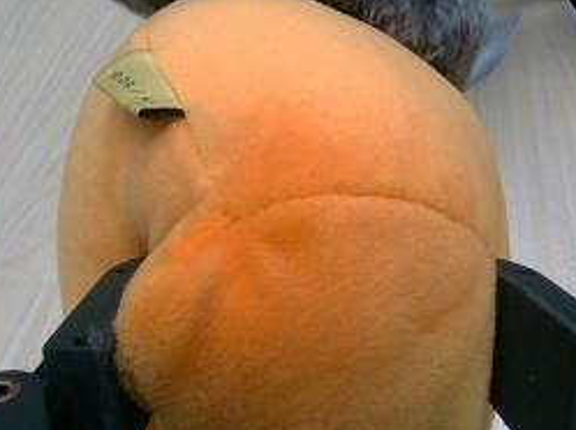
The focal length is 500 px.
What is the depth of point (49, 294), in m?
0.20
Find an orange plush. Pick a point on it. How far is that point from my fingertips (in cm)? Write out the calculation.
Where the fingertips would meet: at (318, 285), depth ≈ 11.2 cm
Orange plush: at (304, 204), depth ≈ 7.1 cm
Forward = object depth - fingertip depth = 7.1 - 11.2 = -4.1 cm
Right of the fingertips ≈ -0.6 cm
Down from the fingertips ≈ -1.4 cm
Distance = sqrt(forward^2 + right^2 + down^2) = sqrt((-4.1)^2 + (-0.6)^2 + (-1.4)^2) = 4.4 cm
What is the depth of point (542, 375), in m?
0.08
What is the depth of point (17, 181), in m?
0.25
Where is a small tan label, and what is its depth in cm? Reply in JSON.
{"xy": [130, 79], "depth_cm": 8.2}
